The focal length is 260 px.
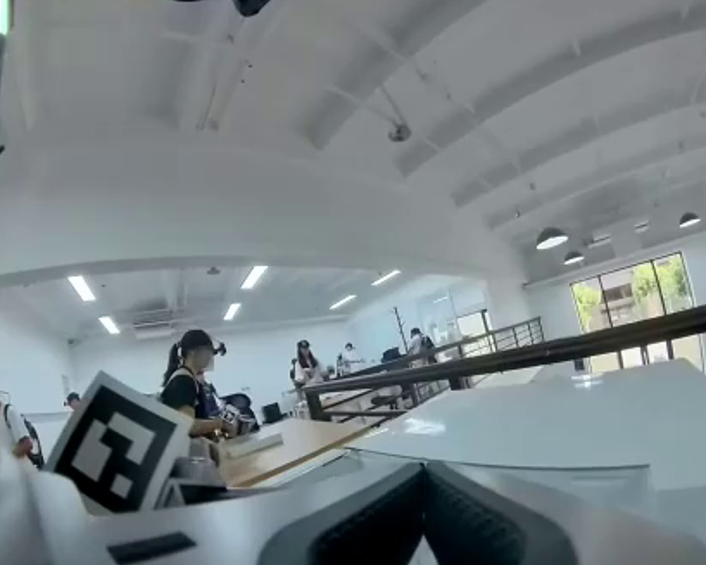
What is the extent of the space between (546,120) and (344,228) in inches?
131.70

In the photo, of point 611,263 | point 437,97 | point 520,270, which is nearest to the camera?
point 437,97

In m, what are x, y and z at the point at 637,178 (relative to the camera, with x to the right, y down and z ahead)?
(5.564, -2.602, 3.352)

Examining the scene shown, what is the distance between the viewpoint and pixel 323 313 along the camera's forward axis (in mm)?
6233

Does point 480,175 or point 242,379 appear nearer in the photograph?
point 480,175

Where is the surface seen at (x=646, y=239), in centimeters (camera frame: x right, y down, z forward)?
(616.8, -137.7, 350.1)

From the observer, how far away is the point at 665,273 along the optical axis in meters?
3.119

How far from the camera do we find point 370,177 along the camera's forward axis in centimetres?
374.9

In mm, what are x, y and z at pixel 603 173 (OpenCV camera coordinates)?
(4555, -2437, 3526)

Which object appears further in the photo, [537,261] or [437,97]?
[537,261]

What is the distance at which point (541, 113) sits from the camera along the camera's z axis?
2881 millimetres

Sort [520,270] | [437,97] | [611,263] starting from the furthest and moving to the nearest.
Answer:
[520,270], [611,263], [437,97]

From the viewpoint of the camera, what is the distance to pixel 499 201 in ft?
15.524

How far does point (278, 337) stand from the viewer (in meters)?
5.989

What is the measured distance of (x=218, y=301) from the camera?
19.879 ft

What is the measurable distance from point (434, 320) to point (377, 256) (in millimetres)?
2381

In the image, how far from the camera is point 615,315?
367.0 cm

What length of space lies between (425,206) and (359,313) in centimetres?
266.9

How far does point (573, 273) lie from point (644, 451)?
634.9 cm

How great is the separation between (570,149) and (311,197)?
13.105ft

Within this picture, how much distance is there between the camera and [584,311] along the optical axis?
4.104 metres

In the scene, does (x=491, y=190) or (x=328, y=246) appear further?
(x=491, y=190)

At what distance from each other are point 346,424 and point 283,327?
4793 mm
